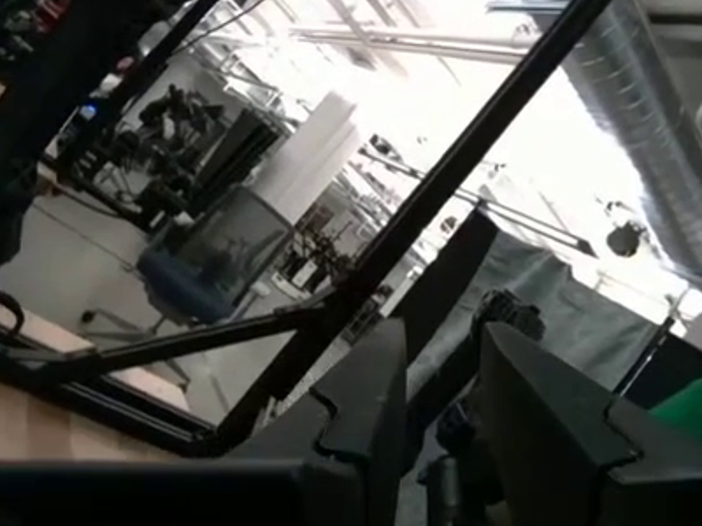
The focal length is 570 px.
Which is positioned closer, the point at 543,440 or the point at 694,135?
the point at 543,440

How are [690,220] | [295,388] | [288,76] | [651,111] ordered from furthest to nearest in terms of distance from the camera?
[288,76] → [690,220] → [651,111] → [295,388]

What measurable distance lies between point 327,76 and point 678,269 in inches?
117.37

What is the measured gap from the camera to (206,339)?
649mm

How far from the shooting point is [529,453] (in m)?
0.077

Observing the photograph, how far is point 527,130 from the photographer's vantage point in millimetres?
3834

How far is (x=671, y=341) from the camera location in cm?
201.5

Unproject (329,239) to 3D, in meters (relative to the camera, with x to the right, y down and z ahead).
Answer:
(-0.160, -0.184, 4.409)

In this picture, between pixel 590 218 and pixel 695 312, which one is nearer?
pixel 695 312

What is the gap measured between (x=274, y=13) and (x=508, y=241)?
9.260 ft

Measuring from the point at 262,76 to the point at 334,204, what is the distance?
1161mm

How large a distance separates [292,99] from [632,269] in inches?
113.86

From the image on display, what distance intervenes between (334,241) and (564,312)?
7.583 ft

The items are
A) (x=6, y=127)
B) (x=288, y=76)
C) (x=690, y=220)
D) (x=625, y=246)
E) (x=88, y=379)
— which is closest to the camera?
(x=6, y=127)

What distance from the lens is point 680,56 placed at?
9.308ft

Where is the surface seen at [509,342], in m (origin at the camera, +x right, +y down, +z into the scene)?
(0.026, 0.013, 0.090)

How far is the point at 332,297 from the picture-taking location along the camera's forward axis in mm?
697

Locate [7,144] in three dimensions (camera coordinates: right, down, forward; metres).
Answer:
(-0.286, -0.100, 0.499)

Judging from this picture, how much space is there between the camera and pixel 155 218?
179.5 centimetres

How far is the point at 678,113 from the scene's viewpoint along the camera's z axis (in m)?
2.850

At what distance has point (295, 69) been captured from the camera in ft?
14.833

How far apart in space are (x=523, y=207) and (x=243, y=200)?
6.784 feet

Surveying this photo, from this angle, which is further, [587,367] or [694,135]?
[694,135]
